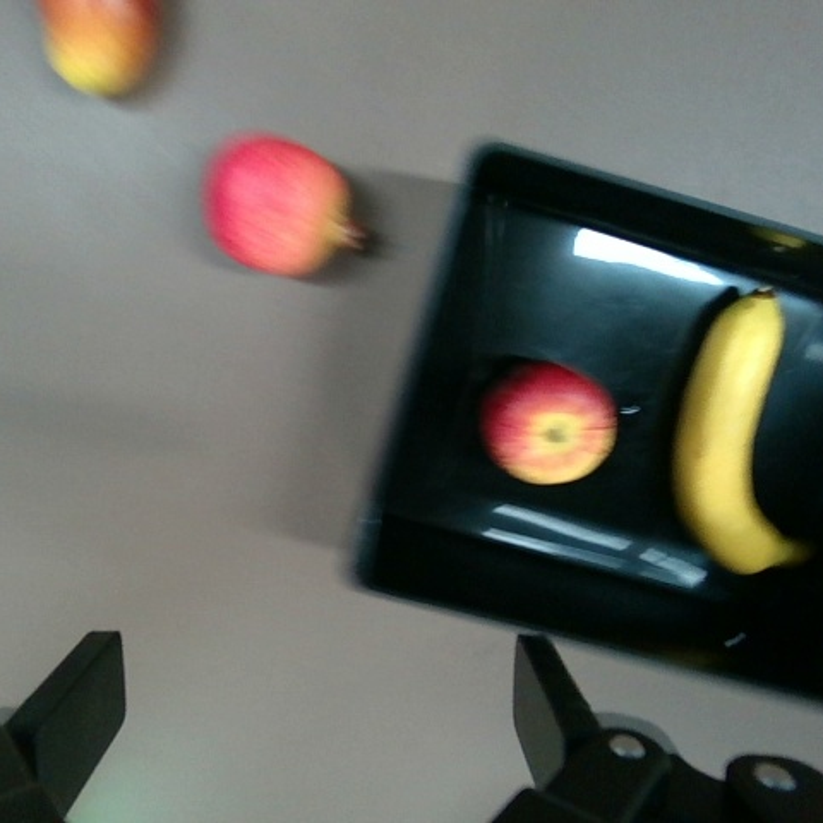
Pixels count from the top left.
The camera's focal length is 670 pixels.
(1) Suppose a sheet of paper hides the photo's right half. Would most of the banana be hidden?
Solution: yes
(2) In a horizontally flipped copy of this image, which side of the banana would the red fruit at 102,42 be on, right or left?
Solution: right
(3) After flipping this image so left swaps with right, is the apple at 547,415 on the right or left?
Solution: left
(4) After img = np.fliplr(img), which side of the apple is the red fruit at 102,42 on, right or left?
Solution: right
(5) If y grows downward from the top of the photo, does the banana have a smaller y than the red fruit at 102,42?
Solution: no
